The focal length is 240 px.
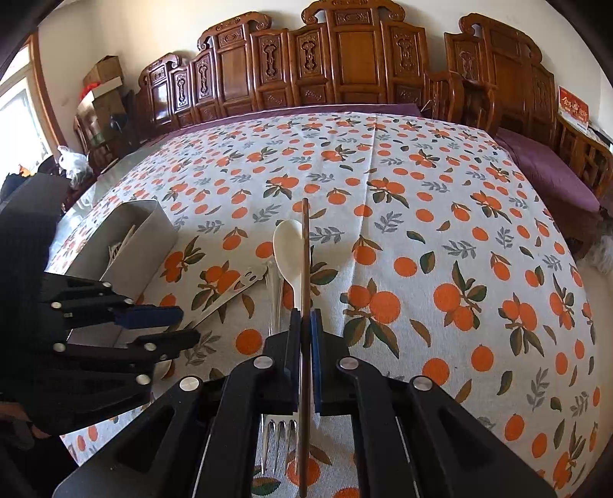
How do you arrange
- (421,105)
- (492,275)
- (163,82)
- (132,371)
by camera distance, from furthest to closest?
1. (163,82)
2. (421,105)
3. (492,275)
4. (132,371)

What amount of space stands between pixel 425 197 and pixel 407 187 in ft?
0.092

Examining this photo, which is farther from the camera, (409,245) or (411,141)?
(411,141)

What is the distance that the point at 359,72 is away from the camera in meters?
0.859

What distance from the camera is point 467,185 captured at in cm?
25.5

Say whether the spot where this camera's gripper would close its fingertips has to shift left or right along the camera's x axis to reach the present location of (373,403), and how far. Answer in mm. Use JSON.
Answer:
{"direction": "right", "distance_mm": 19}

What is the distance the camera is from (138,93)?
121.0cm

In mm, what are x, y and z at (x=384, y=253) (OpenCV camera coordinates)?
(71, -5, 203)

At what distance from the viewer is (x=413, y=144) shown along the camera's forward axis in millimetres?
349

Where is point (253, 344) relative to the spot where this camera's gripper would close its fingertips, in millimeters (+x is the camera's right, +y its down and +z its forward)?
(-39, 27, 36)

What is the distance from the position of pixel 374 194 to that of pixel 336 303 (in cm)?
14.8

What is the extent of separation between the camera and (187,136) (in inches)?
24.87

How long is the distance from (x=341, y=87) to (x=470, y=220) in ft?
3.559

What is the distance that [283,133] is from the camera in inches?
17.72

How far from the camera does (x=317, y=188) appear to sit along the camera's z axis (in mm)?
284

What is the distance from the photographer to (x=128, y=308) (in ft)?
0.446

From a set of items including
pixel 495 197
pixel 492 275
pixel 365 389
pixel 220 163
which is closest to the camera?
pixel 365 389

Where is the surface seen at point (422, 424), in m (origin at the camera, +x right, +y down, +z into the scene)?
(0.033, 0.047, 0.049)

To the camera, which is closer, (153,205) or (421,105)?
(153,205)

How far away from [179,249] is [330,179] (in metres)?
0.208

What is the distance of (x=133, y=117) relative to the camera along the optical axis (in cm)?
135.1

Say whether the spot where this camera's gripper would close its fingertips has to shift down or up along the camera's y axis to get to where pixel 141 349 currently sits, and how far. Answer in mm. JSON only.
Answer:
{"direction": "down", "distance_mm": 19}

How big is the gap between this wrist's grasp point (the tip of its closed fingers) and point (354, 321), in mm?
52

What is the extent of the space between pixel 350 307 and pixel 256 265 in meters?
0.095

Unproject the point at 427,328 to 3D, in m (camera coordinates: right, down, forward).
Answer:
(0.089, 0.051, 0.151)

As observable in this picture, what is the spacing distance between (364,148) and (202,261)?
297 mm

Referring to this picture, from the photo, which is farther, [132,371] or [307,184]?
[307,184]
